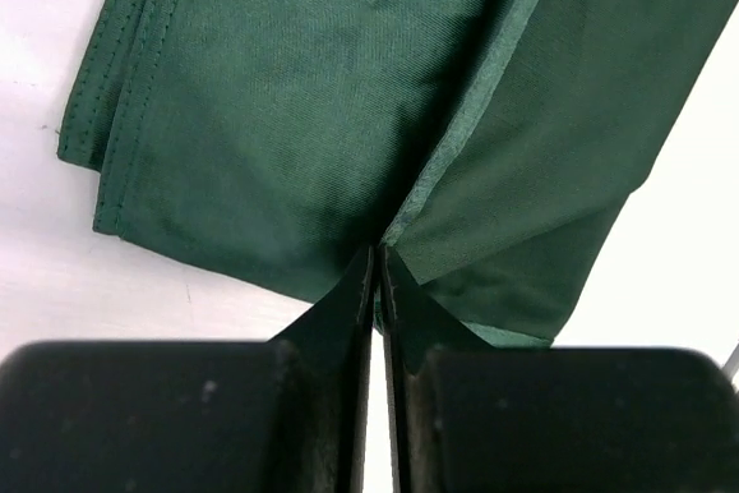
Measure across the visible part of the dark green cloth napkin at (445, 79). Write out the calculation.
Physical size ≈ 17.8 cm
Edge pixels: (105, 2), (667, 130)
Apparent size = √((667 − 105)² + (130 − 2)²) = 576 px
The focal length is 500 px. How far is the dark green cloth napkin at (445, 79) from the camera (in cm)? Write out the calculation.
Distance = focal length × physical size ÷ apparent size = 500 × 17.8 ÷ 576 = 15.5 cm
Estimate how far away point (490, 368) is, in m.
0.033
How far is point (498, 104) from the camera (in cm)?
15.3
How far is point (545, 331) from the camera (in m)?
0.184
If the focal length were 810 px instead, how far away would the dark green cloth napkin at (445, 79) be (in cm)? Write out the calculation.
Distance = focal length × physical size ÷ apparent size = 810 × 17.8 ÷ 576 = 25.0 cm
